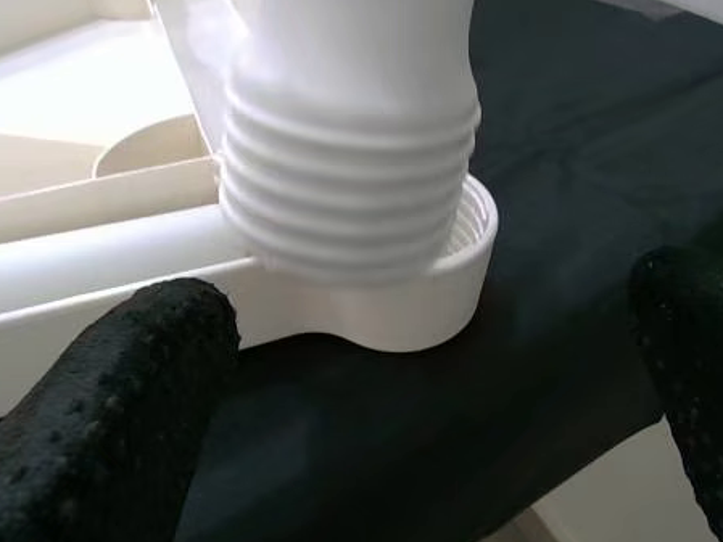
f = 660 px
**Question:** What's the distance from my viewpoint to the spot at pixel (306, 180)? Give it in cm. Just the number.
**Answer:** 14.1

**Question:** So how far away from us is the spot at pixel (709, 153) in this picture? Give it in cm. Just the number.
**Answer:** 28.5

**Question:** How far into the scene is the spot at pixel (437, 460), counting from the camera? Give it in cm. Just the number.
**Answer:** 18.5

**Question:** Depth comparison between the spot at pixel (549, 124) and the spot at pixel (7, 430): which is farther?
**Answer:** spot at pixel (549, 124)

**Question:** Report the point-to-point distance between the spot at pixel (369, 116) and the spot at pixel (437, 460). Give it in cm. Just the number.
**Answer:** 10.2

